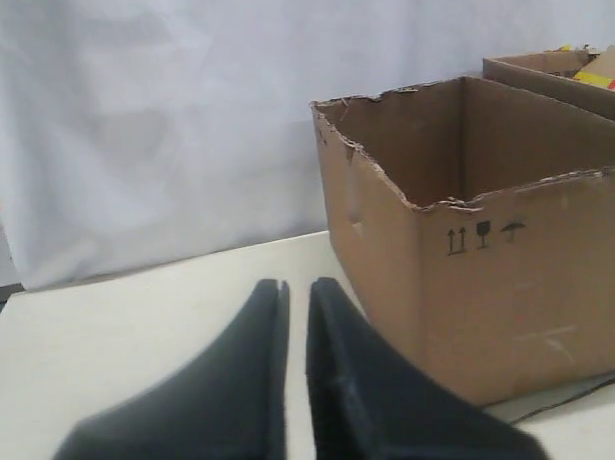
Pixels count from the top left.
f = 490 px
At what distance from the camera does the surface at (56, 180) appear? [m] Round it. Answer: 0.61 metres.
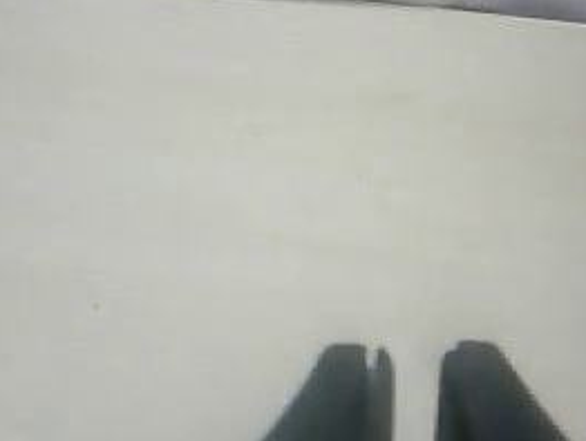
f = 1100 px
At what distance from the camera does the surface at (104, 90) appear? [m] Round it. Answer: 0.57 metres.
